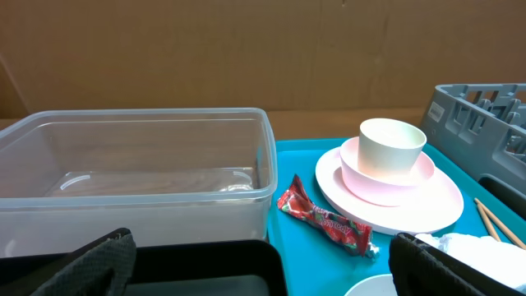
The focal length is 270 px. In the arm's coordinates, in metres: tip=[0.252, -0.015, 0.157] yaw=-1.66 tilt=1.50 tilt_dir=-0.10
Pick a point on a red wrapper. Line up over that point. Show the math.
Red wrapper: pixel (349, 233)
Going straight down, the gripper lands: below the image
Gap right in the image ~ 0.091 m
Gap up in the image ~ 0.126 m
Image right, in the arm's axes = (cos(yaw), sin(yaw)) = (cos(-1.66), sin(-1.66)) = (-0.089, -0.996)
Image up, in the arm's axes = (-sin(yaw), cos(yaw)) = (0.996, -0.089)
Move = gap right * image right + gap up * image up = 0.091 * (-0.089, -0.996) + 0.126 * (0.996, -0.089) = (0.117, -0.102) m
New position = tip + move = (0.252, -0.015) + (0.117, -0.102) = (0.369, -0.117) m
Distance to move = sqrt(0.117**2 + (-0.102)**2) = 0.155 m
Lined up before moving (within 0.02 m)? 0.155 >= 0.02, so no
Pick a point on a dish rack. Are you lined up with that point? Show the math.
Dish rack: pixel (473, 120)
Going straight down, the gripper lands: below the image
Gap right in the image ~ 0.315 m
Gap up in the image ~ 0.294 m
Image right, in the arm's axes = (cos(yaw), sin(yaw)) = (cos(-1.66), sin(-1.66)) = (-0.089, -0.996)
Image up, in the arm's axes = (-sin(yaw), cos(yaw)) = (0.996, -0.089)
Move = gap right * image right + gap up * image up = 0.315 * (-0.089, -0.996) + 0.294 * (0.996, -0.089) = (0.265, -0.340) m
New position = tip + move = (0.252, -0.015) + (0.265, -0.340) = (0.517, -0.355) m
Distance to move = sqrt(0.265**2 + (-0.340)**2) = 0.431 m
Lined up (within 0.02 m)? 0.431 >= 0.02, so no
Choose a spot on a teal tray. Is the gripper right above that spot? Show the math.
Teal tray: pixel (324, 271)
Going straight down, the gripper lands: below the image
Gap right in the image ~ 0.065 m
Gap up in the image ~ 0.101 m
Image right, in the arm's axes = (cos(yaw), sin(yaw)) = (cos(-1.66), sin(-1.66)) = (-0.089, -0.996)
Image up, in the arm's axes = (-sin(yaw), cos(yaw)) = (0.996, -0.089)
Move = gap right * image right + gap up * image up = 0.065 * (-0.089, -0.996) + 0.101 * (0.996, -0.089) = (0.095, -0.074) m
New position = tip + move = (0.252, -0.015) + (0.095, -0.074) = (0.347, -0.089) m
Distance to move = sqrt(0.095**2 + (-0.074)**2) = 0.120 m
Lined up (within 0.02 m)? 0.120 >= 0.02, so no
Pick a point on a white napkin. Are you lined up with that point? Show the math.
White napkin: pixel (496, 257)
Going straight down, the gripper lands: below the image
Gap right in the image ~ 0.214 m
Gap up in the image ~ 0.091 m
Image right, in the arm's axes = (cos(yaw), sin(yaw)) = (cos(-1.66), sin(-1.66)) = (-0.089, -0.996)
Image up, in the arm's axes = (-sin(yaw), cos(yaw)) = (0.996, -0.089)
Move = gap right * image right + gap up * image up = 0.214 * (-0.089, -0.996) + 0.091 * (0.996, -0.089) = (0.072, -0.221) m
New position = tip + move = (0.252, -0.015) + (0.072, -0.221) = (0.324, -0.236) m
Distance to move = sqrt(0.072**2 + (-0.221)**2) = 0.232 m
Lined up (within 0.02 m)? 0.232 >= 0.02, so no
